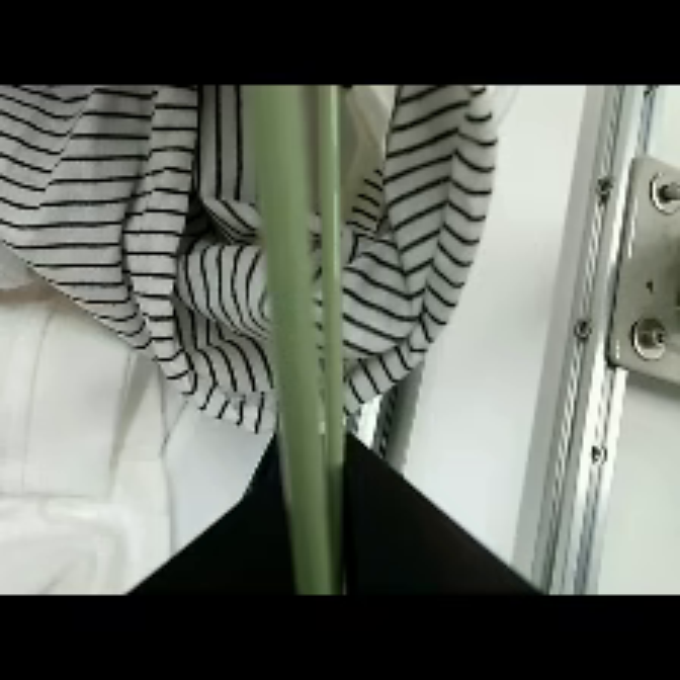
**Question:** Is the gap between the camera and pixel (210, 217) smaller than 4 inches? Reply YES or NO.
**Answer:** NO

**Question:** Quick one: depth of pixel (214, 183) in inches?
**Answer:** 8.4

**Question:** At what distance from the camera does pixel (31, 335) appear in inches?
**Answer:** 9.0

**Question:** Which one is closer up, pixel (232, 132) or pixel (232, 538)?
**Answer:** pixel (232, 538)

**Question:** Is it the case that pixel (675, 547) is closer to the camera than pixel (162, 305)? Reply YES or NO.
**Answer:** NO

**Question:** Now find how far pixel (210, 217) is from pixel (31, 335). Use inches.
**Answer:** 2.7

